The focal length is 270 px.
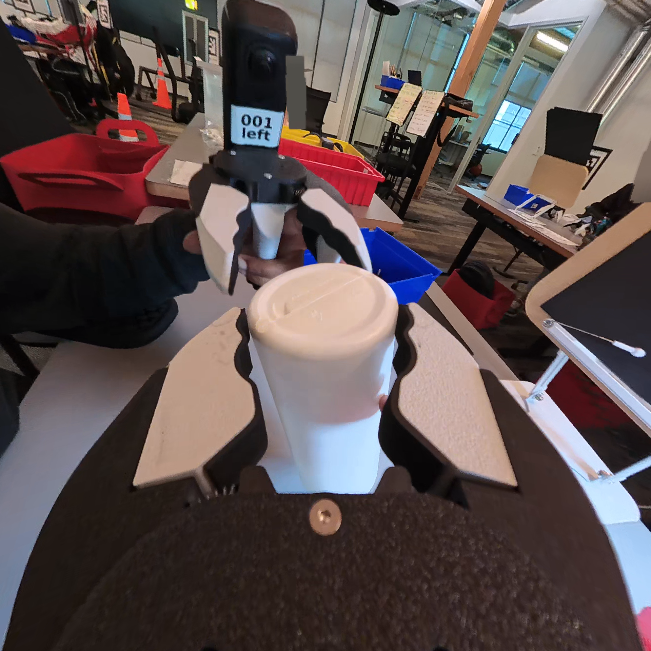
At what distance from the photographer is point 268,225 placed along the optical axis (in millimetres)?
221

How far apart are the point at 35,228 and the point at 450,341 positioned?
0.438 metres

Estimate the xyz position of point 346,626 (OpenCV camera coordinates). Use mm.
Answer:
(3, 42, 38)

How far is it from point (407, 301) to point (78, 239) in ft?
1.801

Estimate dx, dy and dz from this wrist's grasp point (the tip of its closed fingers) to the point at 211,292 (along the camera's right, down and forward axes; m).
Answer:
(-0.213, -0.054, 0.370)

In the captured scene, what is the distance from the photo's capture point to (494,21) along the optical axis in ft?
10.576

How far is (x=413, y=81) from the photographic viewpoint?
2990 millimetres

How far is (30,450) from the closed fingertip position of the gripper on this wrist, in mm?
346

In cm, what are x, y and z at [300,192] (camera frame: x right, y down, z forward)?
(-2.0, -10.7, 22.1)

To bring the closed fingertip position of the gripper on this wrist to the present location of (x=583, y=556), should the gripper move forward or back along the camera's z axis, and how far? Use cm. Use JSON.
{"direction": "back", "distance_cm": 9.6}

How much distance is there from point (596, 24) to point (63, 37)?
611.5cm

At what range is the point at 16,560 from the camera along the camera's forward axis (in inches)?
8.56

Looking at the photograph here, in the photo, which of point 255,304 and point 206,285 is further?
point 206,285

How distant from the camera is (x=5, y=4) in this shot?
12.429 ft

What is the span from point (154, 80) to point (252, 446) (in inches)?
287.65

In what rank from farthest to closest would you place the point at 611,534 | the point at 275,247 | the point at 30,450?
the point at 611,534 > the point at 30,450 > the point at 275,247

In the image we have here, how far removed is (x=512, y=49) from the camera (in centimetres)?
454.0

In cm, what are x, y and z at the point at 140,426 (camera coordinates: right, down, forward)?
(-4.8, 2.6, 7.0)

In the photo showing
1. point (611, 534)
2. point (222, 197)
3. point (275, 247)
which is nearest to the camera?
point (222, 197)

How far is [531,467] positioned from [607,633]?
0.082 ft

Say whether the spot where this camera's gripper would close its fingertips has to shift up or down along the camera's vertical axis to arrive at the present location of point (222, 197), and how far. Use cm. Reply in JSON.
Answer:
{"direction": "up", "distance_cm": 7.7}

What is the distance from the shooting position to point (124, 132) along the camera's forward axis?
43.37 inches

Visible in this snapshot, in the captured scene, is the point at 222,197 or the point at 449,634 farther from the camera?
the point at 222,197

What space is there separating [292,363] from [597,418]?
2.025 meters

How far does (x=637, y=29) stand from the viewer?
3293 millimetres

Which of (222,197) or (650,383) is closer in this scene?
(222,197)

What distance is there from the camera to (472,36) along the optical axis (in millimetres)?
3378
